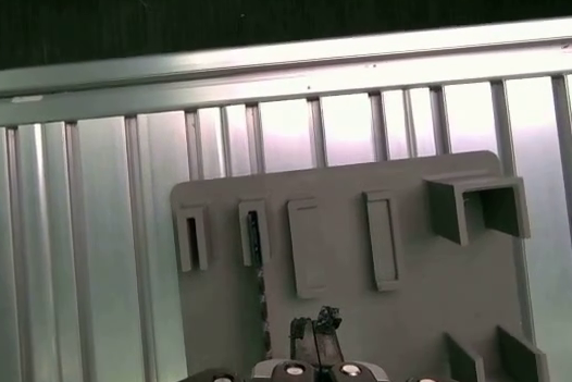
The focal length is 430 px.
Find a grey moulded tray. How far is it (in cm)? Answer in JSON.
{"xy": [401, 244], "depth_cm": 25.5}
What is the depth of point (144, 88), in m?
0.28
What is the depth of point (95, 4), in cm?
106.0
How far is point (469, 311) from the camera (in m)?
0.27
